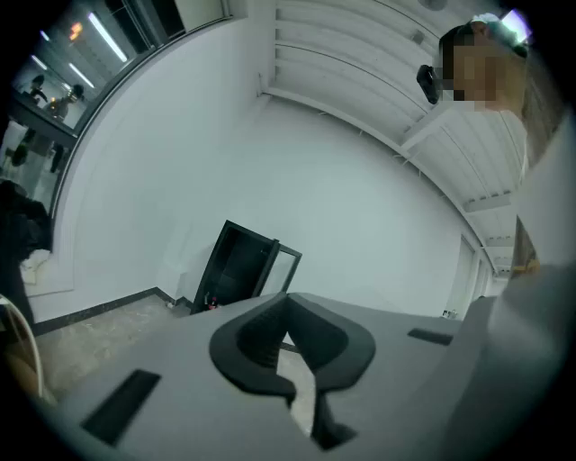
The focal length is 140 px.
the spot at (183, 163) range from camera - 0.938 metres
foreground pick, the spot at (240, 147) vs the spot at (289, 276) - the spot at (289, 276)
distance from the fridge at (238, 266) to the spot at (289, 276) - 0.439 metres
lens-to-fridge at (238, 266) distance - 1.112 metres
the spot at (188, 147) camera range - 0.900 metres
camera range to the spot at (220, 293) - 1.079 metres
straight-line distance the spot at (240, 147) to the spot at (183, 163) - 0.641 metres
